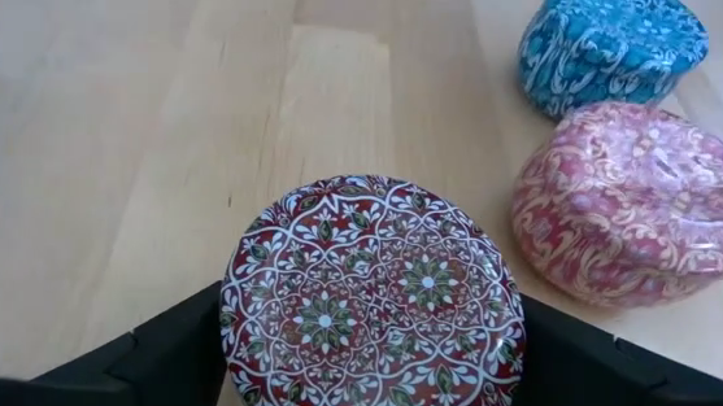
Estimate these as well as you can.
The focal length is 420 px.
1. I need the approach-axis distance from the fingertips to the blue patterned candle tin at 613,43. Roughly is fine.
77 mm
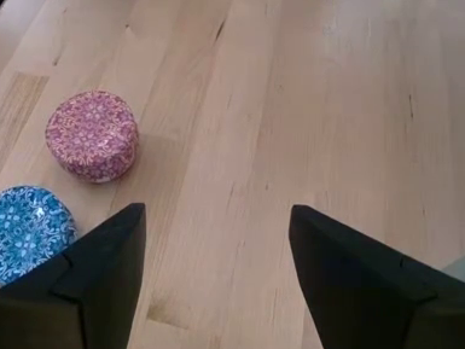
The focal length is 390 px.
2. I need the approach-axis distance from the fingertips to the round blue patterned candle at 22,231. Roughly is fine.
108 mm
